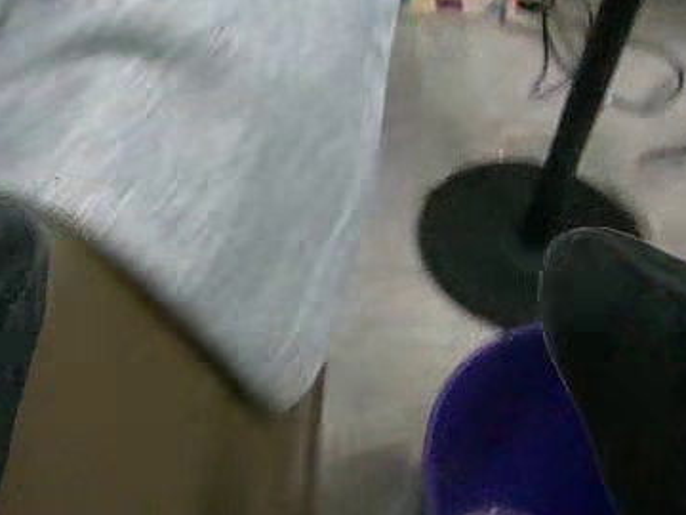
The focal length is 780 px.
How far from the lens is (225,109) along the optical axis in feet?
0.581

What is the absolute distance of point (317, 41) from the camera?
0.703ft

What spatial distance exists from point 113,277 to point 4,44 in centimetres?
5.2

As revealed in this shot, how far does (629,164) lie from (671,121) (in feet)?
0.423

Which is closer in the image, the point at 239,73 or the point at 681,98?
the point at 239,73

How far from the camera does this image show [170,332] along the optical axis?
0.557 ft

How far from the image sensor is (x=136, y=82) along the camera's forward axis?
0.524 ft

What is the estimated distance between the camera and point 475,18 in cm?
133.2

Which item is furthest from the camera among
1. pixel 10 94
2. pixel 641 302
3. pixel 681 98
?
pixel 681 98

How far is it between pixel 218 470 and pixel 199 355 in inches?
1.27

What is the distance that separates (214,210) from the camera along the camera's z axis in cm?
17.4

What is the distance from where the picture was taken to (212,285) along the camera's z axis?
0.575ft

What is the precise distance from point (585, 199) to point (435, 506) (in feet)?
2.116

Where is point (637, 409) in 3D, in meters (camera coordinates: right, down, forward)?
(0.030, 0.016, 0.086)

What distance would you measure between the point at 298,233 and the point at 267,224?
16mm

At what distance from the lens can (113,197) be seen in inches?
5.98

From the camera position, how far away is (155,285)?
0.160 meters

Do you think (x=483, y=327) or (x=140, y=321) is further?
(x=483, y=327)

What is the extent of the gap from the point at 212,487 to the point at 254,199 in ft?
0.234

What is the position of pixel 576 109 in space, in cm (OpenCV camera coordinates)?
(24.6, -15.8, 85.5)

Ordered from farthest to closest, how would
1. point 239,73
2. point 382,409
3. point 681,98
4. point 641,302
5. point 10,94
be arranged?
point 681,98 > point 382,409 > point 239,73 > point 10,94 > point 641,302

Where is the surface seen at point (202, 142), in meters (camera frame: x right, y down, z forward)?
(-0.031, -0.026, 0.171)
